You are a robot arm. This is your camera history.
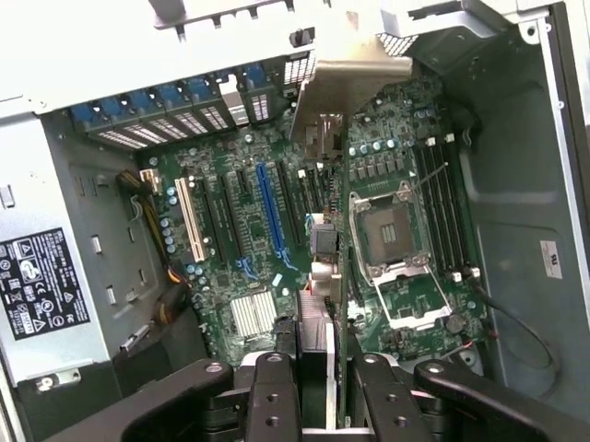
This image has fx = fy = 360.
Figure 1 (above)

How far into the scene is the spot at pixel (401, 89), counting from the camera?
37.7 cm
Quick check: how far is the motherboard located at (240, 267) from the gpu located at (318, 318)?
25.5 cm
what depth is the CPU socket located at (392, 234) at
38.5 cm
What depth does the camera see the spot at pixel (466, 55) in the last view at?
28.6 cm
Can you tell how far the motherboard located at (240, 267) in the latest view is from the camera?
37.9 cm
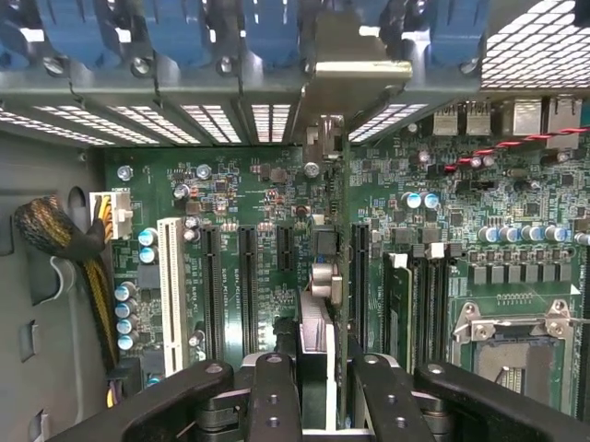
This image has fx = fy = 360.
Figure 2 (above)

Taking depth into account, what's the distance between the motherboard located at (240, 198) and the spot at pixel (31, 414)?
12.9 cm
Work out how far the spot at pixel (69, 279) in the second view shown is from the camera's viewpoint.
15.5 cm
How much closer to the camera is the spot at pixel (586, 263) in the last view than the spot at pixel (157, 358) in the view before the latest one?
5.0 cm
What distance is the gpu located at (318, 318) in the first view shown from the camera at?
13.3 cm
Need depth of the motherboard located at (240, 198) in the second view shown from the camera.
19.9 cm
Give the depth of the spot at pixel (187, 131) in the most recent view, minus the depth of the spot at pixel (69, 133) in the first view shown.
-10.7 cm
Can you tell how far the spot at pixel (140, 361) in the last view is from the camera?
20.1 cm
